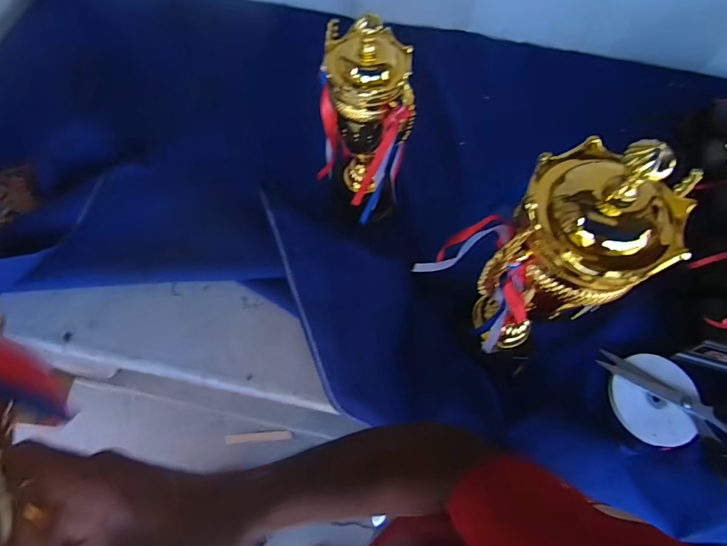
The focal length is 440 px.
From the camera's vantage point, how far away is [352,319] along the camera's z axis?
0.555 meters

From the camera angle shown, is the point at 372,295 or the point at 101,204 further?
the point at 101,204

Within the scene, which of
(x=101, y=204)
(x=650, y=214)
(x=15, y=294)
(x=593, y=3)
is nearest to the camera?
(x=650, y=214)

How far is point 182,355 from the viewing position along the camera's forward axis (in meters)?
0.553

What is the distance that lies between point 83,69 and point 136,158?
157mm

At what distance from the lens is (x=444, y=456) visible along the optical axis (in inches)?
16.02

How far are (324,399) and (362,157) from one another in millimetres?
302

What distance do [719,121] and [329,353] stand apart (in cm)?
65.8

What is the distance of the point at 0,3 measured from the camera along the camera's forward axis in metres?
0.785

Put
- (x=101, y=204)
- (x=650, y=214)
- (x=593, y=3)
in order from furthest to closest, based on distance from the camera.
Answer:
(x=593, y=3) > (x=101, y=204) > (x=650, y=214)

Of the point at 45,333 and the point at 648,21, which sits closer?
the point at 45,333

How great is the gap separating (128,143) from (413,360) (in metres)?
0.503

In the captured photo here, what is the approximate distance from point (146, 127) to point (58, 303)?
0.270m

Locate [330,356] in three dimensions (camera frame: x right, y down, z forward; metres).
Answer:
(-0.042, 0.104, 0.551)

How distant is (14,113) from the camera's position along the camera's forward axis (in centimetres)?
65.4

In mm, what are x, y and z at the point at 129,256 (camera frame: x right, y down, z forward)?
(-321, -23, 602)

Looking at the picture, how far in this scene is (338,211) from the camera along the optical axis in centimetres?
59.6

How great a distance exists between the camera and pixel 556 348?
0.522 metres

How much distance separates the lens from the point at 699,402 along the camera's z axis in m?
0.515

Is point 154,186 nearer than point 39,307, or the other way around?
point 39,307

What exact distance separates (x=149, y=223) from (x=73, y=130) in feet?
0.598

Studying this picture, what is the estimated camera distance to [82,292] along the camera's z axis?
57.5 cm

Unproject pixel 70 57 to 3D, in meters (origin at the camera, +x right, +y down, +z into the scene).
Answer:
(-0.435, -0.319, 0.650)
